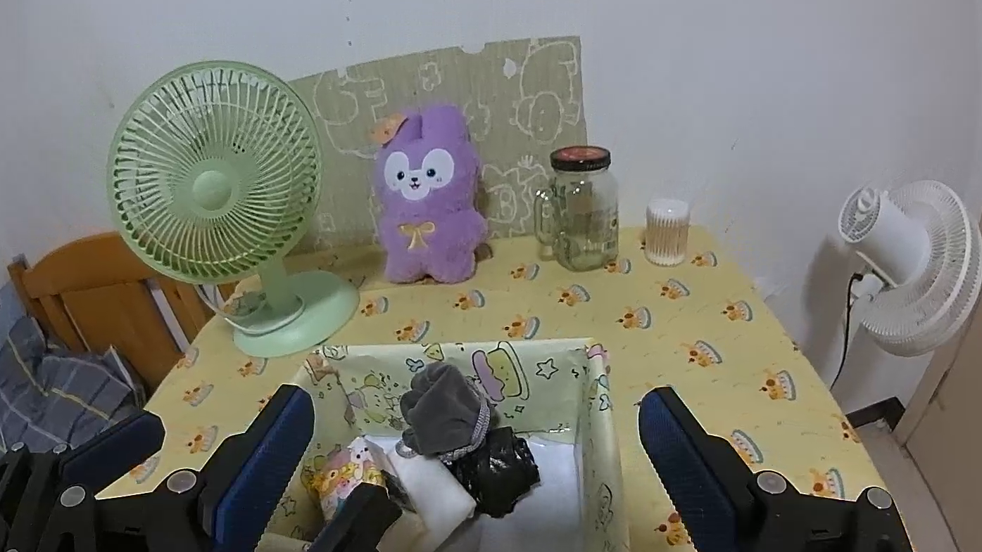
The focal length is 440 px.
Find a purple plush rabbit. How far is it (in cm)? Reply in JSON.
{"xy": [430, 212], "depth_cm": 51.2}
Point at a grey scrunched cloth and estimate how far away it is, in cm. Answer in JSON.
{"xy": [445, 418], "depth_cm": 24.1}
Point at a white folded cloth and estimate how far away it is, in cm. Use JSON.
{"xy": [433, 486], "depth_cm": 23.3}
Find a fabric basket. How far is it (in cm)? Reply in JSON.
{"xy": [609, 465], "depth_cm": 18.0}
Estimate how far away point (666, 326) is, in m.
0.404
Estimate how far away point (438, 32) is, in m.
0.503
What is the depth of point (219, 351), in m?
0.469
